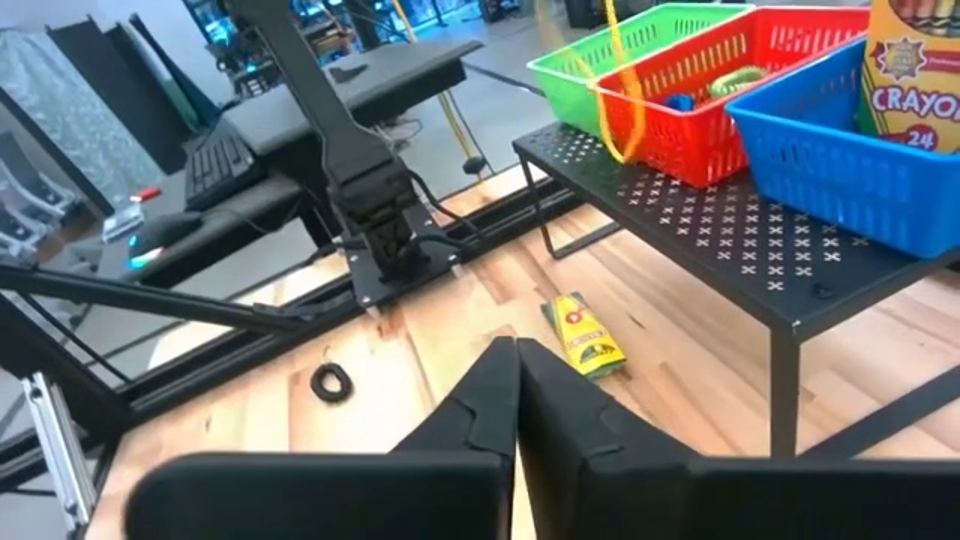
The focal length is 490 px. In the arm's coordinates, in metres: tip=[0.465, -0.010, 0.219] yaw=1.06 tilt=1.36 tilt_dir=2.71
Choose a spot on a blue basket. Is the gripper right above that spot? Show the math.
Blue basket: at (878, 186)
Where the gripper would land: below the picture
Gap right in the picture ≈ 0.145 m
Gap up in the picture ≈ 0.104 m
Picture right, in the arm's axes = (cos(yaw), sin(yaw)) = (cos(1.06), sin(1.06)) = (0.489, 0.872)
Picture up, in the arm's axes = (-sin(yaw), cos(yaw)) = (-0.872, 0.489)
Move = gap right * picture right + gap up * picture up = 0.145 * (0.489, 0.872) + 0.104 * (-0.872, 0.489) = (-0.020, 0.177) m
New position = tip + move = (0.465, -0.010) + (-0.020, 0.177) = (0.445, 0.167) m
Distance to move = sqrt((-0.020)^2 + 0.177^2) = 0.178 m
Lined up (within 0.02 m)? 0.178 >= 0.02, so no
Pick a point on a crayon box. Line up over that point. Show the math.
Crayon box: at (908, 111)
Where the gripper would land: below the picture
Gap right in the picture ≈ 0.197 m
Gap up in the picture ≈ 0.166 m
Picture right, in the arm's axes = (cos(yaw), sin(yaw)) = (cos(1.06), sin(1.06)) = (0.489, 0.872)
Picture up, in the arm's axes = (-sin(yaw), cos(yaw)) = (-0.872, 0.489)
Move = gap right * picture right + gap up * picture up = 0.197 * (0.489, 0.872) + 0.166 * (-0.872, 0.489) = (-0.048, 0.253) m
New position = tip + move = (0.465, -0.010) + (-0.048, 0.253) = (0.417, 0.243) m
Distance to move = sqrt((-0.048)^2 + 0.253^2) = 0.258 m
Lined up already (within 0.02 m)? 0.258 >= 0.02, so no
